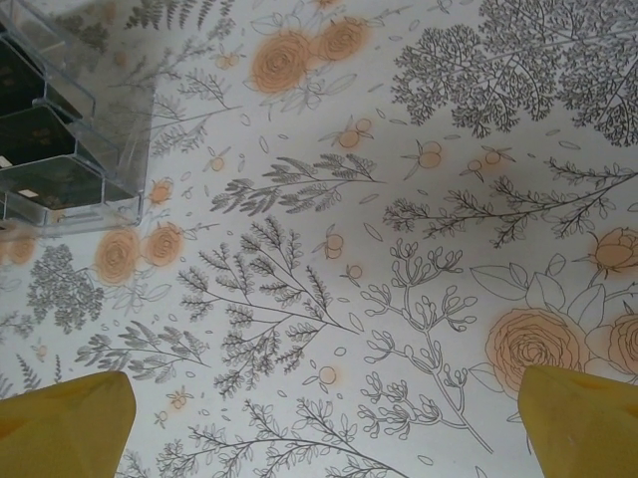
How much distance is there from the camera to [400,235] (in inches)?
7.88

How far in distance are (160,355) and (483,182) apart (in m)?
0.211

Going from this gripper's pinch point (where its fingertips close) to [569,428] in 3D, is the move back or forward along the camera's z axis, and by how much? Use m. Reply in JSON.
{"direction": "back", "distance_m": 0.017}

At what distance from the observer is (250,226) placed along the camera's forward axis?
9.25 inches

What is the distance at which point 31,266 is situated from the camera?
30.2 cm

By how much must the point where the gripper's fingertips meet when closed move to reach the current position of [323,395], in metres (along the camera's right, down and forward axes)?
(0.000, 0.045, 0.105)

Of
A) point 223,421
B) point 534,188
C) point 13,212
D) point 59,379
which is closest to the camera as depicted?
point 534,188

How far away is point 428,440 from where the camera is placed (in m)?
0.176

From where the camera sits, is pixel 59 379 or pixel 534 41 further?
pixel 59 379

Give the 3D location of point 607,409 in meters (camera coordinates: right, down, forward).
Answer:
(0.051, 0.030, 0.068)

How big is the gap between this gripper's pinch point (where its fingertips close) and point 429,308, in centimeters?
10.7

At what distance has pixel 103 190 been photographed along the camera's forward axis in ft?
0.873

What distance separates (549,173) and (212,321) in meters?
0.195

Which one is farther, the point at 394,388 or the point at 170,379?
the point at 170,379

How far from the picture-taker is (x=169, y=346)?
9.42 inches

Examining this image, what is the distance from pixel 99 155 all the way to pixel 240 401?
0.679ft

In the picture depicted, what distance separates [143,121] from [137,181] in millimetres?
47

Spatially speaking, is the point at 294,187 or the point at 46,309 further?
the point at 46,309

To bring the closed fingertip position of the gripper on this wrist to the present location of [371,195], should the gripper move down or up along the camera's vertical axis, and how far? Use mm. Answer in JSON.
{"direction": "up", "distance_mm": 59}

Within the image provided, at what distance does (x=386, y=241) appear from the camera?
0.664ft

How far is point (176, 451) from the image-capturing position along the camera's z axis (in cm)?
22.3

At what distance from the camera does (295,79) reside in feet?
0.803

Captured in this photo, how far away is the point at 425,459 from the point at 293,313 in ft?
0.310

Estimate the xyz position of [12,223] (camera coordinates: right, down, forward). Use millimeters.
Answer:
(-248, -12, 308)

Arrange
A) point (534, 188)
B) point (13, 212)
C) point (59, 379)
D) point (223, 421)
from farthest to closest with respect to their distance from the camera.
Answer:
point (13, 212)
point (59, 379)
point (223, 421)
point (534, 188)

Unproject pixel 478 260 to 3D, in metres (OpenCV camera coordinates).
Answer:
(0.074, 0.010, 0.184)

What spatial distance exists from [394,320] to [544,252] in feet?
0.248
